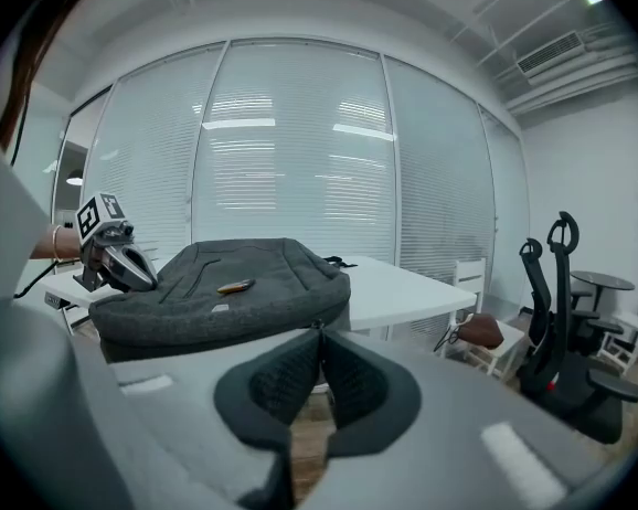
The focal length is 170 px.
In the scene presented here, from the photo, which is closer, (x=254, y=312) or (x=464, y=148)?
(x=254, y=312)

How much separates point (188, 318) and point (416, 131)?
1.308m

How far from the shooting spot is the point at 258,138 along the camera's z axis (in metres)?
0.705

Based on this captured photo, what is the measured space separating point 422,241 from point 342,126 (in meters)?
0.807

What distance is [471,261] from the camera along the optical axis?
1.000 metres

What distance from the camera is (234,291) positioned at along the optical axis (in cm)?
21.5

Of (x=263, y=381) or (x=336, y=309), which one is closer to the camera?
(x=263, y=381)

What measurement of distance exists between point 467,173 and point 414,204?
0.635 metres

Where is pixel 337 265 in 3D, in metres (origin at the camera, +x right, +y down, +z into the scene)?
(0.057, 0.033, 0.521)

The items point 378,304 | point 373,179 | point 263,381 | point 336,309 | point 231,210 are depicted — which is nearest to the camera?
point 263,381

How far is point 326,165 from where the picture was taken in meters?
0.772

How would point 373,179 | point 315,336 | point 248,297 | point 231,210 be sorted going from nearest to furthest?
point 315,336 → point 248,297 → point 231,210 → point 373,179

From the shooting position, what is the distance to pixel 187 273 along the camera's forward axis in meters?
0.285

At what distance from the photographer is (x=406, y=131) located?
31.66 inches

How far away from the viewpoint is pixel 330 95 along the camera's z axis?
2.358ft

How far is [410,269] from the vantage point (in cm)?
91.5

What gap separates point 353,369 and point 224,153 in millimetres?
966

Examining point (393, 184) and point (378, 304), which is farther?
point (393, 184)

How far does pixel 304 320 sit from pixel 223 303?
12.5 centimetres

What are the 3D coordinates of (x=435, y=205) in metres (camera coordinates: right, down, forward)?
(0.734, -0.305, 0.892)

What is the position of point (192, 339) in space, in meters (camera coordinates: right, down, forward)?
(-0.080, 0.054, 0.085)

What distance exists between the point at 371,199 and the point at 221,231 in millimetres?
779

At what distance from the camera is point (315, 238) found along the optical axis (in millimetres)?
812
